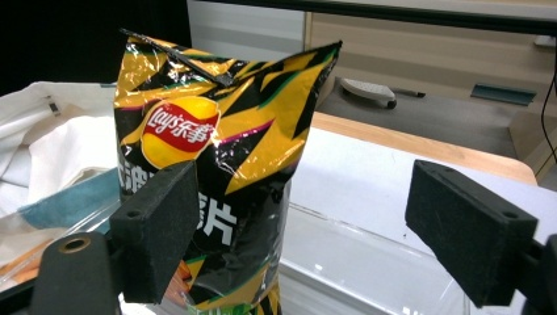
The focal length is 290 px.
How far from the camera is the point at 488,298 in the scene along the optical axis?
0.231 feet

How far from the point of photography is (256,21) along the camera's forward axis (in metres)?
1.503

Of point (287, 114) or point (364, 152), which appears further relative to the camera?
point (364, 152)

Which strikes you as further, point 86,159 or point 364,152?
point 364,152

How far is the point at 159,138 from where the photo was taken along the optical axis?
16.4 centimetres

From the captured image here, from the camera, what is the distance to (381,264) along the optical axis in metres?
0.272

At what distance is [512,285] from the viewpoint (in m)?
0.069

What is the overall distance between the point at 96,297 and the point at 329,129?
0.487 meters

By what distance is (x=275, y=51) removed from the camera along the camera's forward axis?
1.550 m

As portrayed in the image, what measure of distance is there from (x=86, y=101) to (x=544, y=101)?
1552mm

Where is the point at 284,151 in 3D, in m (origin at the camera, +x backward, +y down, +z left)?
(-0.145, -0.003, -0.003)

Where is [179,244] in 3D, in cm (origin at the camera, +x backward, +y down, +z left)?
(-8.4, 2.6, 2.9)

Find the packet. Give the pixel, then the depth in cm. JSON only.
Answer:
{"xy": [210, 171], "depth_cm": 14.2}

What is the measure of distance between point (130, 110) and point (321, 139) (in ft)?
1.041

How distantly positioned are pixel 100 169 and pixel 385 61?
134.7 centimetres

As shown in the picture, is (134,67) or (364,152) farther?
(364,152)

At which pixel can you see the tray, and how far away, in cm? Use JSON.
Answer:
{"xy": [367, 261], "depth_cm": 27.4}

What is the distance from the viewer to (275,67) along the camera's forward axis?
15.7cm

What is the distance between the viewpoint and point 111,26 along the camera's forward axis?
4.400 feet
